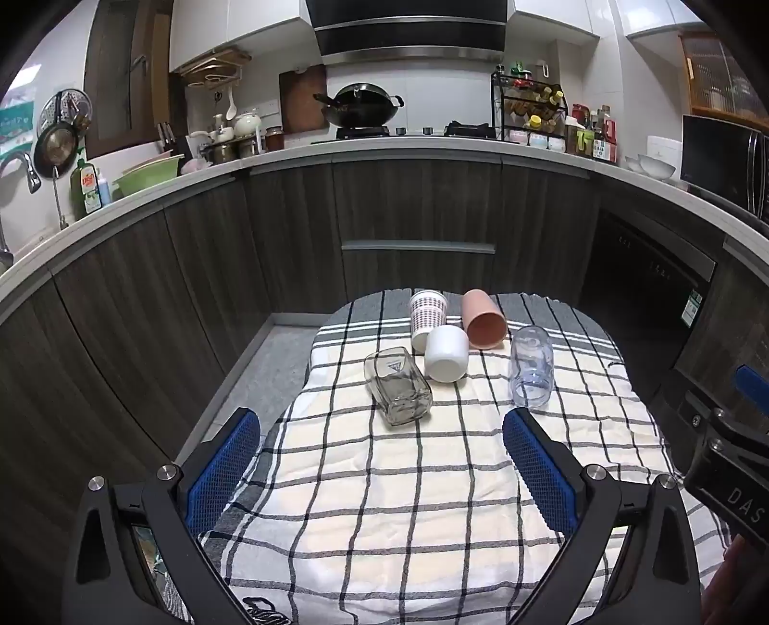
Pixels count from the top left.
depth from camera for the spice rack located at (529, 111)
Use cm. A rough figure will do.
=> 100 cm
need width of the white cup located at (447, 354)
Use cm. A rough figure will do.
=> 6 cm
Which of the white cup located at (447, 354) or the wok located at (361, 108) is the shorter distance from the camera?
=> the white cup
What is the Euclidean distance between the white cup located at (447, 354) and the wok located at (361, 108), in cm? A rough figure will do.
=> 105 cm
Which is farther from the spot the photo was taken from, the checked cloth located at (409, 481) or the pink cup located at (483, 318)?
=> the pink cup
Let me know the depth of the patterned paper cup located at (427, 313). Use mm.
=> 482 mm
